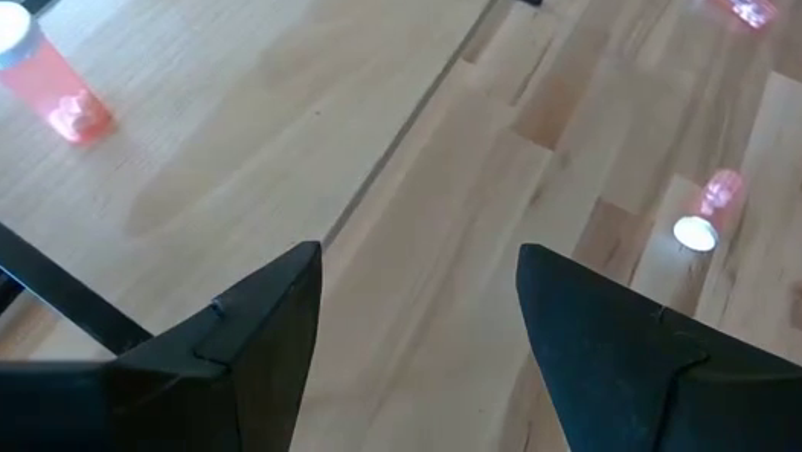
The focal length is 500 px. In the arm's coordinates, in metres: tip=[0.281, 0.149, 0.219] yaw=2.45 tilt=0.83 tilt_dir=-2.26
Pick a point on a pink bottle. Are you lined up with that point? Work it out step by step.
Pink bottle: at (0, 40)
Spot straight below the gripper: (403, 381)
Offset right in the picture ≈ -0.144 m
Offset up in the picture ≈ 0.088 m
Picture right, in the arm's axes = (cos(yaw), sin(yaw)) = (cos(2.45), sin(2.45)) = (-0.770, 0.638)
Picture up, in the arm's axes = (-sin(yaw), cos(yaw)) = (-0.638, -0.770)
Move = offset right × picture right + offset up × picture up = -0.144 × (-0.770, 0.638) + 0.088 × (-0.638, -0.770) = (0.055, -0.160) m
Target = tip + move = (0.281, 0.149) + (0.055, -0.160) = (0.336, -0.011) m
Distance to move = √(0.055² + (-0.160)²) = 0.169 m
Lined up (within 0.02 m)? 0.169 ≥ 0.02, so no
